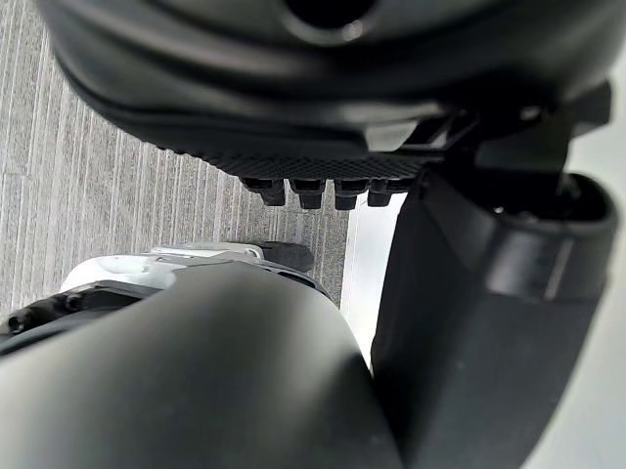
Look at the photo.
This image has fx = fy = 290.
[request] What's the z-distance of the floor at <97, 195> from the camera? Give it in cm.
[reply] 55
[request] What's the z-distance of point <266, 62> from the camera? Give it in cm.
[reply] 4
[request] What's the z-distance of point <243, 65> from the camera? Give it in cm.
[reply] 4
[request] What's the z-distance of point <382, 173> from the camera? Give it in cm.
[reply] 8
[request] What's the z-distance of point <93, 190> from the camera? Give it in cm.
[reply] 55
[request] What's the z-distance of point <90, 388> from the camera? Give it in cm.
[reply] 6
